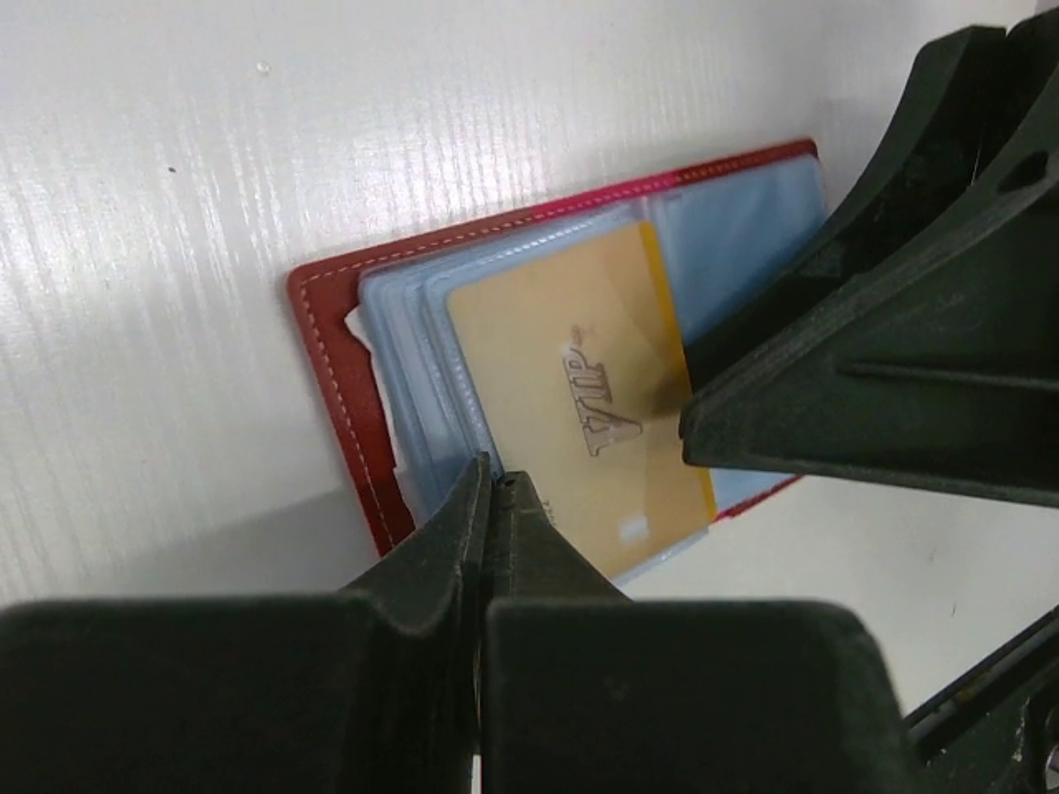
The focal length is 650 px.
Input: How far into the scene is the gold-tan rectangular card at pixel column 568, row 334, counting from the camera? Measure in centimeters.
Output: About 15.4 cm.
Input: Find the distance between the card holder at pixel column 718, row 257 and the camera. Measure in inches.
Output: About 6.9 in.
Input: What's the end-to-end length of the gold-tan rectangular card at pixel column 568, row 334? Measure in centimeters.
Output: About 8.2 cm.
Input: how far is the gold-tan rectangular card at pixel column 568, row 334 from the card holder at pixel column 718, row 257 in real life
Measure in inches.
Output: About 2.1 in.
